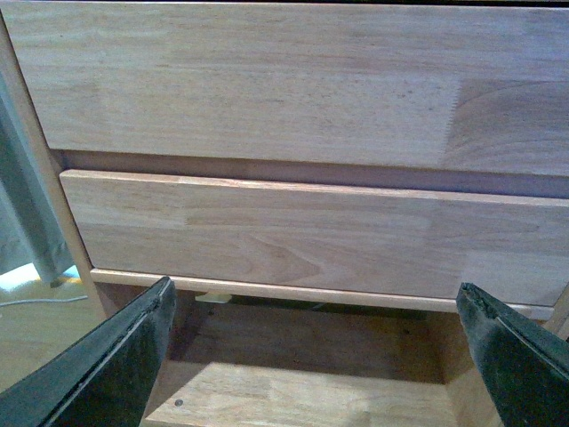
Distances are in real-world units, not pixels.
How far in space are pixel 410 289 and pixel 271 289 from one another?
0.527 feet

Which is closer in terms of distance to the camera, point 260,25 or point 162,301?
point 162,301

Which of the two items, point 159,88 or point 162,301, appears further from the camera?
point 159,88

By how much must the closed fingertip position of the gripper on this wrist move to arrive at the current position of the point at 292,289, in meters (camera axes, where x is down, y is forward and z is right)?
(0.063, 0.320, 0.001)

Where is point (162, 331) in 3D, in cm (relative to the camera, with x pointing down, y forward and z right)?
(2.9, 9.2, -3.2)

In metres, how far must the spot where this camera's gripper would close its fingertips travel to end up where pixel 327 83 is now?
0.235

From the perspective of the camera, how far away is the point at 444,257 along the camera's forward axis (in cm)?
37.6

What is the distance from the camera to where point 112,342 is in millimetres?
72

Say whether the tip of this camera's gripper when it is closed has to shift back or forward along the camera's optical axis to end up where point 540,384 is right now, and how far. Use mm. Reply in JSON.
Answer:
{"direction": "back", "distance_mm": 28}

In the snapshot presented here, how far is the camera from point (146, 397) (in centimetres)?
8.7

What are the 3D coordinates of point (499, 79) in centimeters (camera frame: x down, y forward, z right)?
(-11.0, 27.9, 17.0)

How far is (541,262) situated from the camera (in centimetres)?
36.8

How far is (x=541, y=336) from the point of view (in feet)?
0.252

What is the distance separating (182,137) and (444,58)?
0.233 metres

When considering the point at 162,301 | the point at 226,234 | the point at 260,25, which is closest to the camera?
the point at 162,301

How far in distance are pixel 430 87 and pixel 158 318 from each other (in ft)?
0.923

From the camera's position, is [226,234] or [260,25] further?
[226,234]

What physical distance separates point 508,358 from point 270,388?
26.94 inches

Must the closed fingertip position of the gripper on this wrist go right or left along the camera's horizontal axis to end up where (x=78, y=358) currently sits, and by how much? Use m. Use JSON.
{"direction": "left", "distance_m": 0.049}

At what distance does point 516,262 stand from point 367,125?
0.223 m

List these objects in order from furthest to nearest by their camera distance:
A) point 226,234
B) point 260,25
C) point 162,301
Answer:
1. point 226,234
2. point 260,25
3. point 162,301

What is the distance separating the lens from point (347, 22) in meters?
0.268

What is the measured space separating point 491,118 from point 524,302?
23.1cm

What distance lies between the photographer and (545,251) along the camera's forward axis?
360mm

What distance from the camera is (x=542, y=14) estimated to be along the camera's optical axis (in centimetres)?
25.3

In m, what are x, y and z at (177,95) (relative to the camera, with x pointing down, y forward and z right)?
(-0.108, 0.311, -0.094)

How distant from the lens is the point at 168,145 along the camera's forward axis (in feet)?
1.111
